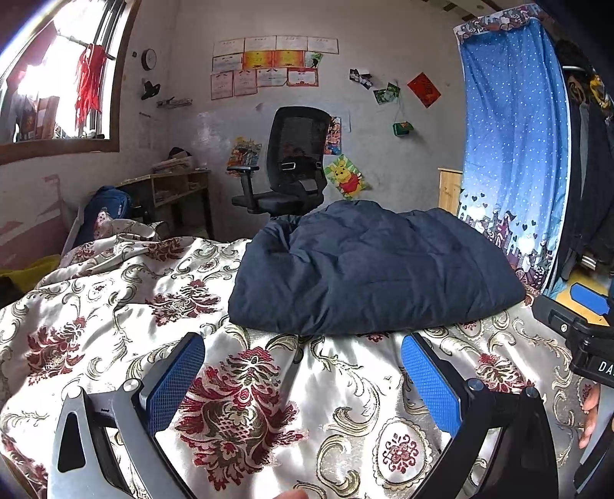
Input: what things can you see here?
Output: a patterned bed cover, a folded navy padded item, an office chair, a desk, a blue backpack, papers on the wall, a window, a blue curtain and some grippers.
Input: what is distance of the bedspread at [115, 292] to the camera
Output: 343 millimeters
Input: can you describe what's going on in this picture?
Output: it's a bedroom seen from over a bed with a patterned cover, with a dark navy padded item folded up on top. behind it there's a black office chair, a desk, and a wall with certificates and decorations. a window is on the left and a blue curtain hangs on the right, with black gripper jaws with blue pads in the foreground.
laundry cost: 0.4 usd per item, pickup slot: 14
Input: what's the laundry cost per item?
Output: 0.4 usd
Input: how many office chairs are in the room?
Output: just one
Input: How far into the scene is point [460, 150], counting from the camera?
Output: 1915 millimeters
